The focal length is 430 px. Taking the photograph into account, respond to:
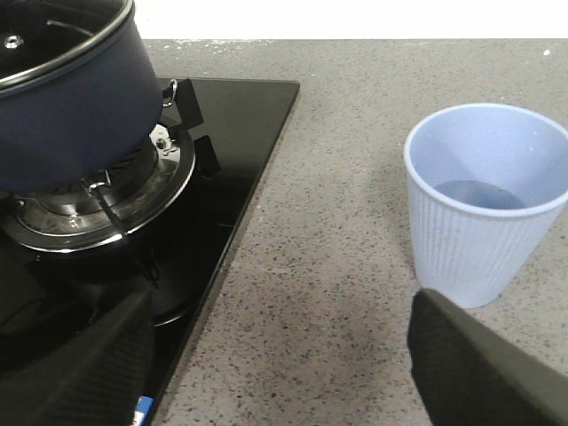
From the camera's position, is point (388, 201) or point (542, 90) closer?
point (388, 201)

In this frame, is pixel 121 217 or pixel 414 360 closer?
pixel 414 360

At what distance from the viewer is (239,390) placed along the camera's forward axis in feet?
0.843

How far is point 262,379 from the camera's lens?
259 millimetres

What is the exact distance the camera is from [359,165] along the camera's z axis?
14.55 inches

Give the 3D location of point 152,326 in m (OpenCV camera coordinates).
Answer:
(-0.033, 0.030, 0.108)

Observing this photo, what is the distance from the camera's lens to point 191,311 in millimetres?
287

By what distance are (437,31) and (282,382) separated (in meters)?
0.410

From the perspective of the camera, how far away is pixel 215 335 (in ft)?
0.926

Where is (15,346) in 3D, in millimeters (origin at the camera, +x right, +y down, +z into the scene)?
(-178, 93, 287)

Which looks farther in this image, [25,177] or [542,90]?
[542,90]

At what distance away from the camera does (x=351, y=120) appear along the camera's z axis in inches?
16.24

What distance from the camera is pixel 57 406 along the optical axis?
0.223 feet

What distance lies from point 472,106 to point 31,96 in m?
0.245

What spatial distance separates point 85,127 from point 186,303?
0.131 m

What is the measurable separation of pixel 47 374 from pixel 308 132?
0.355 meters

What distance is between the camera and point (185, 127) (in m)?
0.404

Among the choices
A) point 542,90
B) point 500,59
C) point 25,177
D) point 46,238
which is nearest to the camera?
point 25,177

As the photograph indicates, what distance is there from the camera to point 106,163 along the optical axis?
29.9 cm

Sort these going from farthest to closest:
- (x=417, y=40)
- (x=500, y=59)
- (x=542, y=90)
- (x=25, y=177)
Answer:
1. (x=417, y=40)
2. (x=500, y=59)
3. (x=542, y=90)
4. (x=25, y=177)

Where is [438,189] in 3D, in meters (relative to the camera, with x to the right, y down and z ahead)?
(0.091, -0.009, 0.263)

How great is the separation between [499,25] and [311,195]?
29.6 cm

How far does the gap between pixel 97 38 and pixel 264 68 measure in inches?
9.98
